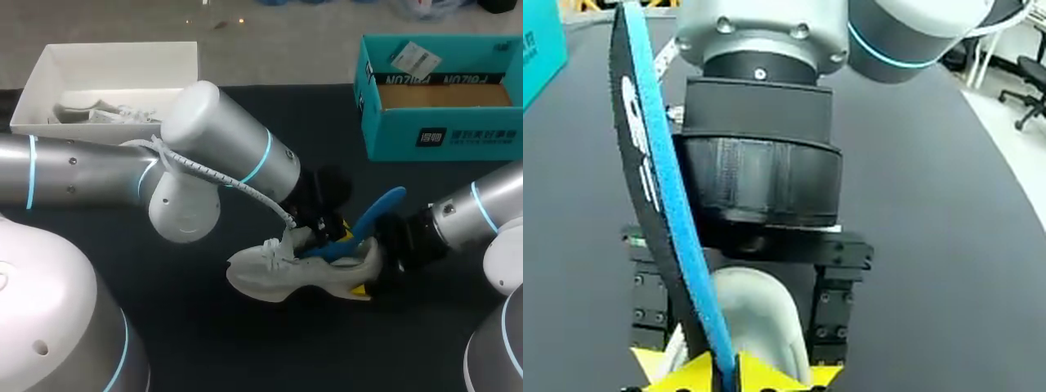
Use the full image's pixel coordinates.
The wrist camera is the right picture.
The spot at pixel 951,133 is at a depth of 49cm.
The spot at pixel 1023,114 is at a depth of 242cm.
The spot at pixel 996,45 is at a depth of 283cm.
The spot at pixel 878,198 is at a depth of 37cm.
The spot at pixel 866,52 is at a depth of 27cm.
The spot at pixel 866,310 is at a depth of 28cm.
